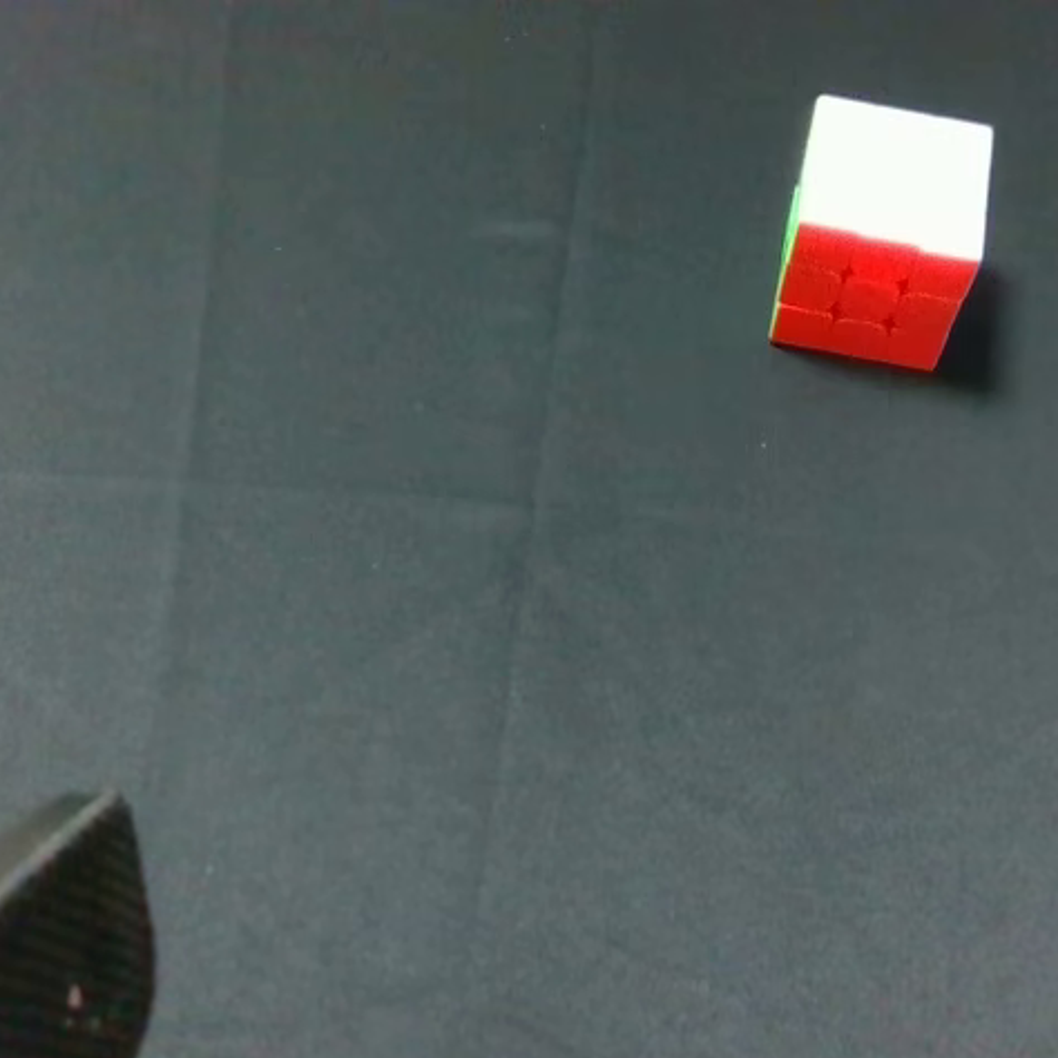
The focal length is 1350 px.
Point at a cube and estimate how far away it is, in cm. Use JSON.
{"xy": [885, 248], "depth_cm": 40.1}
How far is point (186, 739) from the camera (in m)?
0.363
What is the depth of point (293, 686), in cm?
37.2
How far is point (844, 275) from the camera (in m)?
0.414
